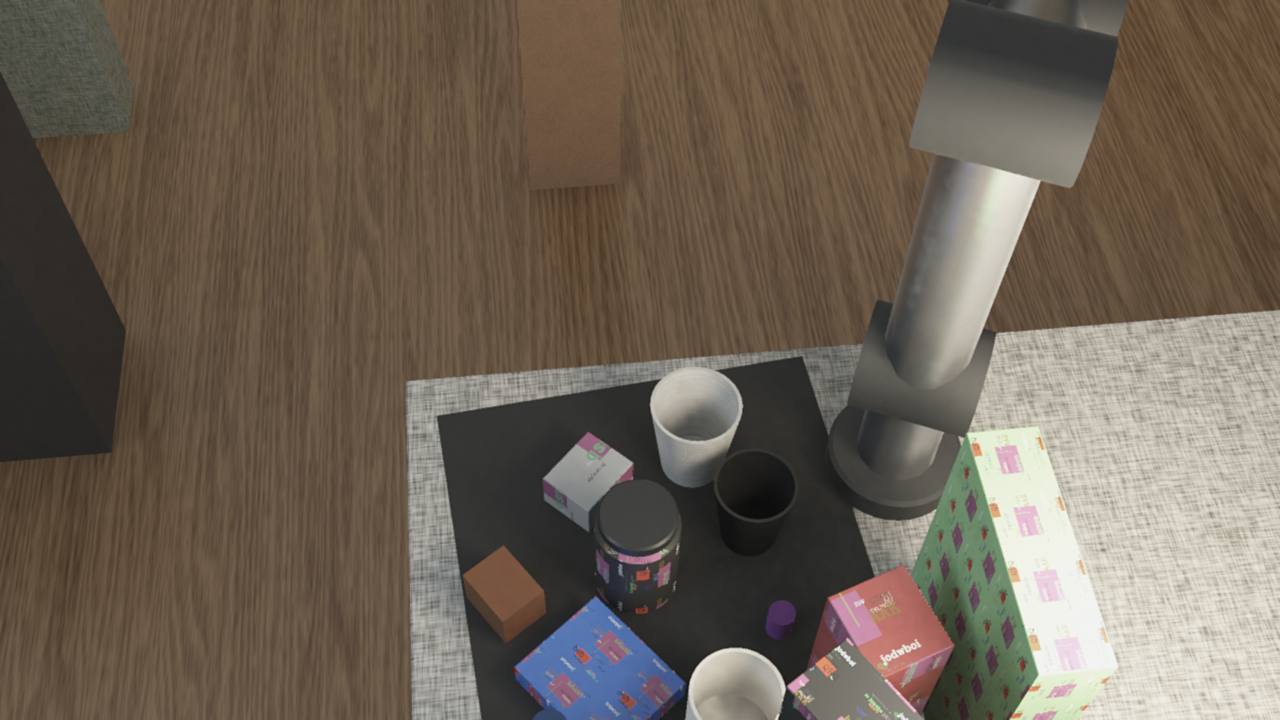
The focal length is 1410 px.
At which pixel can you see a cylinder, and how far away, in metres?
[780,620], 1.257 metres

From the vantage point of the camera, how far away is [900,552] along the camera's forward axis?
133.4cm

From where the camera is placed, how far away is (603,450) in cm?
134.3

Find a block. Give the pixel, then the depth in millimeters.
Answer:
(504, 594), 1252 millimeters

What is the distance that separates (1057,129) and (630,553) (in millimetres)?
522

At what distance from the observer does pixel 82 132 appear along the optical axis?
274.4 cm

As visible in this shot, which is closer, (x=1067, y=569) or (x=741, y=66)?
(x=1067, y=569)

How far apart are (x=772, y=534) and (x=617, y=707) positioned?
0.212 meters

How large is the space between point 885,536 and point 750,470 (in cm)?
15.0

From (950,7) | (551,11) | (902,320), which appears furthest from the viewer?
(551,11)

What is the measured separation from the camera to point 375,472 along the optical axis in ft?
7.661

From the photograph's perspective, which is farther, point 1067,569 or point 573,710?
point 573,710

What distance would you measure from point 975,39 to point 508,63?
2.109 m

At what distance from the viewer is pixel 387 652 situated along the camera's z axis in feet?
7.074

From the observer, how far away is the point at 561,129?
2561 millimetres

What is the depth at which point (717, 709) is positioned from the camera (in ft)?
4.065

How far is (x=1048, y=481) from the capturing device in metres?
1.024

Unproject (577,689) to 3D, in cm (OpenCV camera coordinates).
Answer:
(-5.4, 28.5, 122.1)

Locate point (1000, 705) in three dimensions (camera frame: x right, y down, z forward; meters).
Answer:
(0.262, 0.251, 1.026)
